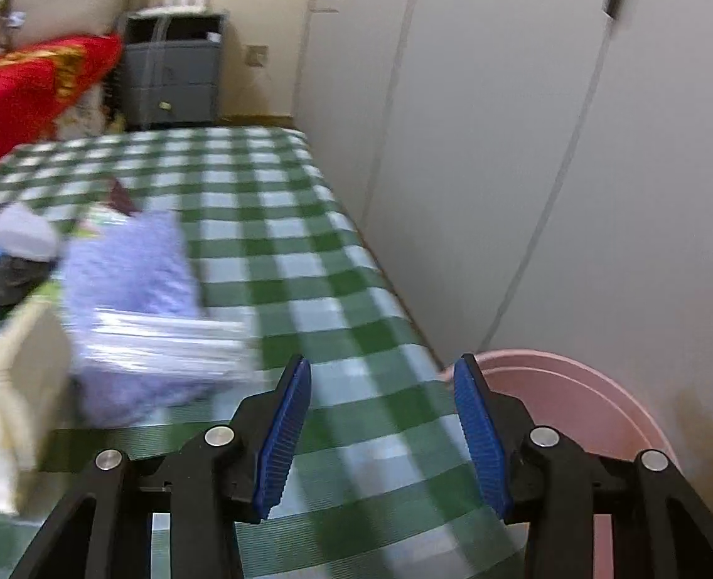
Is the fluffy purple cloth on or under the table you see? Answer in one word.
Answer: On
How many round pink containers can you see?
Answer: You can see one round pink container.
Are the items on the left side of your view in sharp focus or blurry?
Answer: They look blurry.
Which of these two is further from the camera: the grey bedside cabinet at (177, 64), the green checked table at (271, 209)?
Answer: The grey bedside cabinet.
